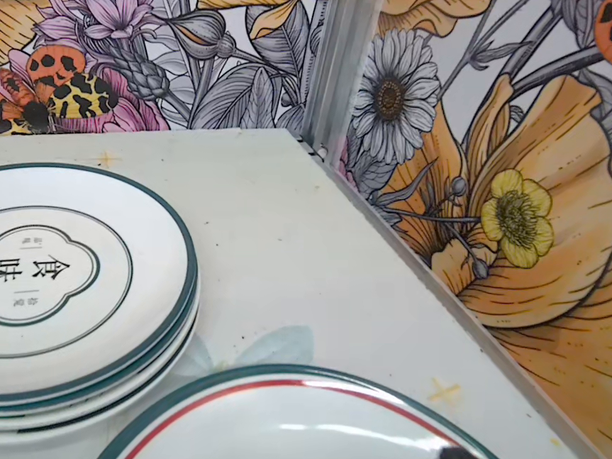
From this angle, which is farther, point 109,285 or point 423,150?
point 423,150

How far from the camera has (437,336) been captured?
0.33 meters

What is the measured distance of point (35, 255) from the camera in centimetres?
25.3

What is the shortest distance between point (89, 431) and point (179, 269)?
0.09m

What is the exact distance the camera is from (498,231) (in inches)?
15.90

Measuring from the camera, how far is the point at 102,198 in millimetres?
302

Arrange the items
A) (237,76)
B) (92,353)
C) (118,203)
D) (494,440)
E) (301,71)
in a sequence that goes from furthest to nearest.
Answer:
(301,71)
(237,76)
(118,203)
(494,440)
(92,353)

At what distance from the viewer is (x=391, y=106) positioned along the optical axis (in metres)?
0.49

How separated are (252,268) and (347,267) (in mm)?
70

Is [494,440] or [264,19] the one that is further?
[264,19]

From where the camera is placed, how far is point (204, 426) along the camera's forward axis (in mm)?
209

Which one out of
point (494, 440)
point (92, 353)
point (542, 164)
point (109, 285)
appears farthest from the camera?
point (542, 164)

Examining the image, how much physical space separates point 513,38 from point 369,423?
0.911ft

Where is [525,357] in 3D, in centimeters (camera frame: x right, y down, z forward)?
(15.1, 8.6, 39.7)

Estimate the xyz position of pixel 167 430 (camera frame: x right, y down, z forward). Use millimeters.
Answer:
(-60, 80, 198)

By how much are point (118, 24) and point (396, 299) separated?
33.3 centimetres

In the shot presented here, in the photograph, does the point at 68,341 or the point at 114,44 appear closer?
the point at 68,341

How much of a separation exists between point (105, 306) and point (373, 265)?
0.655ft

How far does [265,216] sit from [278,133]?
0.16 metres

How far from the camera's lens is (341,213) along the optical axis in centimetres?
41.6

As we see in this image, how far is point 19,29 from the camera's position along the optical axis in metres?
0.38

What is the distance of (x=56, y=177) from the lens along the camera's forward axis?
0.30 m

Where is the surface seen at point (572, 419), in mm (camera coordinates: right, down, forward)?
(168, 116, 370)
